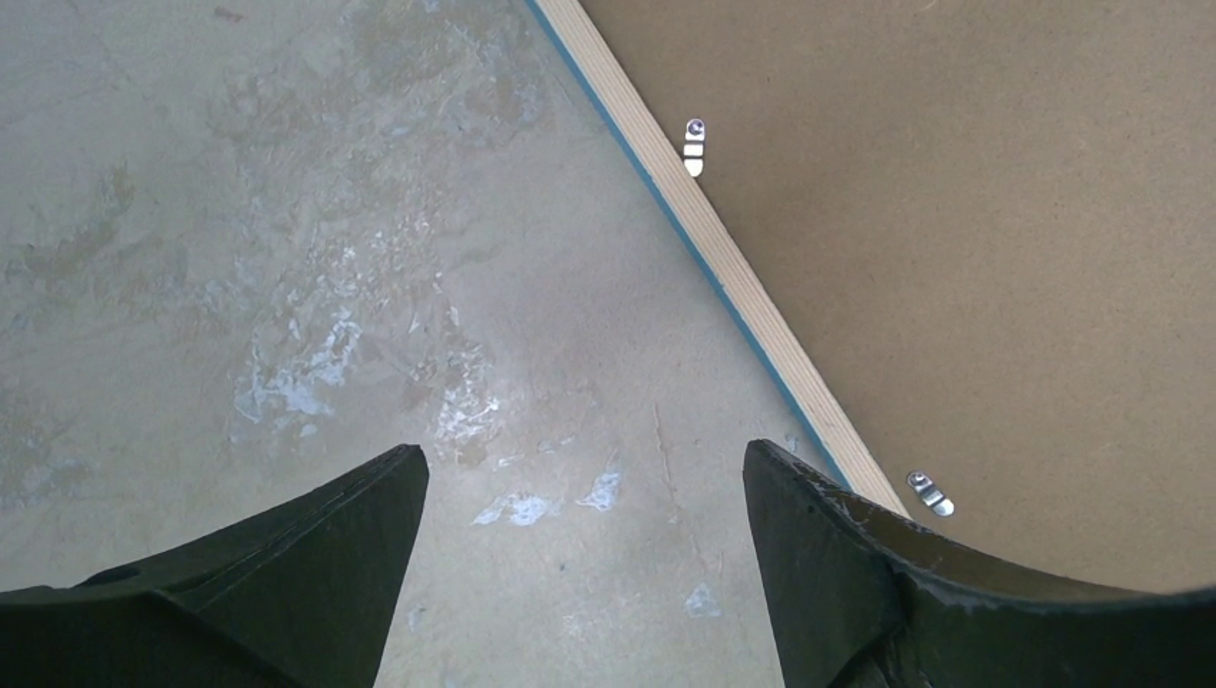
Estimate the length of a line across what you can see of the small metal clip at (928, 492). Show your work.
Actual size ≈ 2.6 cm
Endpoints: (910, 473), (949, 515)
Size in pixels = √((949 − 910)² + (515 − 473)²) = 57 px
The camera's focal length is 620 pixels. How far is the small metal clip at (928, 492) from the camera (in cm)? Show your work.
Depth = focal length × actual size ÷ size in pixels = 620 × 2.6 ÷ 57 = 28.3 cm
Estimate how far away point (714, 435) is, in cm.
27.9
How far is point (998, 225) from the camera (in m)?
0.269
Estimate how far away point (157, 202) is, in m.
0.270
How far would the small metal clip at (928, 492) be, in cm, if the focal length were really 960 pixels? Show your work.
Depth = focal length × actual size ÷ size in pixels = 960 × 2.6 ÷ 57 = 43.8 cm
